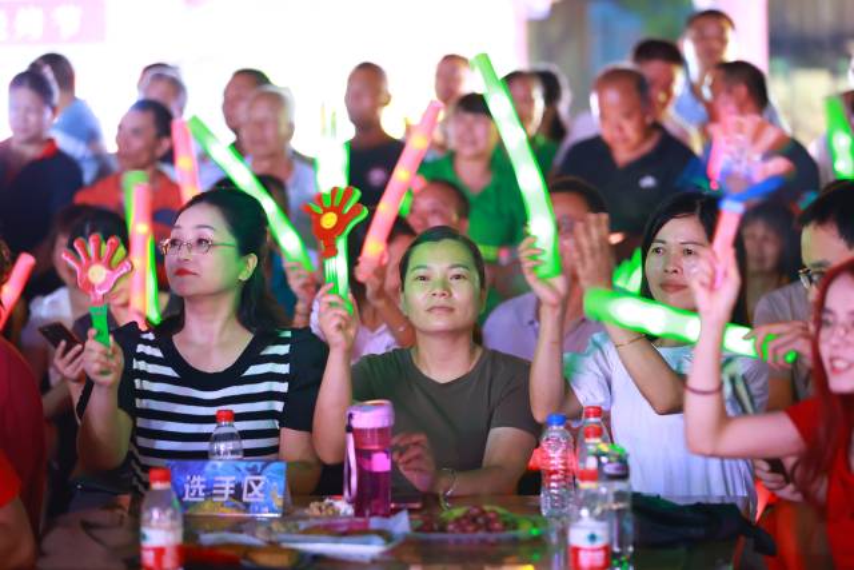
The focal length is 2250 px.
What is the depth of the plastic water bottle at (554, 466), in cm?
502.9
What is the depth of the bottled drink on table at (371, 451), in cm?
463.5
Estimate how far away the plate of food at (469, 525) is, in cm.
439.9
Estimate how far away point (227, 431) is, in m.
5.281
